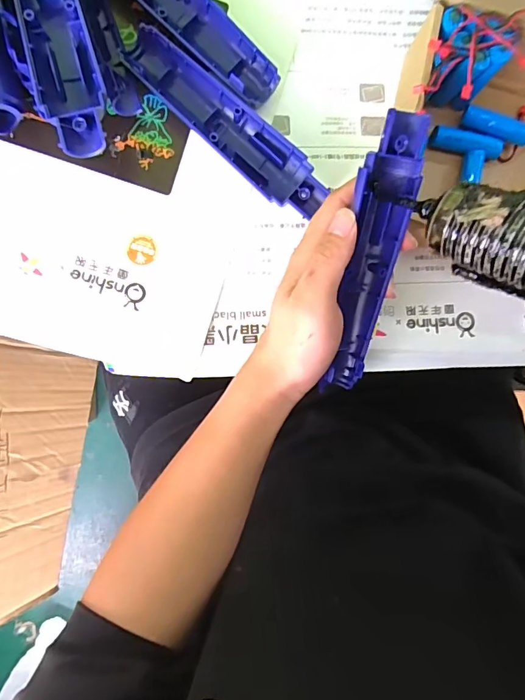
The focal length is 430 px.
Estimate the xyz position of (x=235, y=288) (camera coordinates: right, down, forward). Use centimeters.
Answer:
(-2.0, -4.4, 31.1)

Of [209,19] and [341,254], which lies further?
[209,19]

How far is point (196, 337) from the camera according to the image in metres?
0.31

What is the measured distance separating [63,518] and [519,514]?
1.712ft

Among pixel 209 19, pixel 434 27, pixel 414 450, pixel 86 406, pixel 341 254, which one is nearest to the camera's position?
pixel 341 254

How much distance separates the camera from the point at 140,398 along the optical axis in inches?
18.76

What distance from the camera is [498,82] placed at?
328 millimetres

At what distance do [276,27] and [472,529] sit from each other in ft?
1.31

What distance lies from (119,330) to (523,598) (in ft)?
1.02

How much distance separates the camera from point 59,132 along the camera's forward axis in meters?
0.26

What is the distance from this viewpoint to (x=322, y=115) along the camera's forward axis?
0.32m

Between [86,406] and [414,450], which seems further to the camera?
[86,406]

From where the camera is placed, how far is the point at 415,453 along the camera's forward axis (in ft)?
1.20

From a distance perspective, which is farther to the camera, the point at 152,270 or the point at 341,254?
the point at 152,270

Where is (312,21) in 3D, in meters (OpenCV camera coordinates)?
(0.037, -0.244, 0.320)

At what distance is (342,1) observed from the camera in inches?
12.63

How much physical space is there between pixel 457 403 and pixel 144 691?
316 mm

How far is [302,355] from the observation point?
0.789 ft

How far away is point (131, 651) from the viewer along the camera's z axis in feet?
0.78

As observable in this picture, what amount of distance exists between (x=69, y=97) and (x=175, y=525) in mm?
275

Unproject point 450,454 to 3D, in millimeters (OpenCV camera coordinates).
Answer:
(160, 89, 368)

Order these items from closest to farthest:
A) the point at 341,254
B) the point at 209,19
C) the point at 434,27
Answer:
the point at 341,254
the point at 434,27
the point at 209,19

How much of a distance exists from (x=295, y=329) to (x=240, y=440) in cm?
7.7
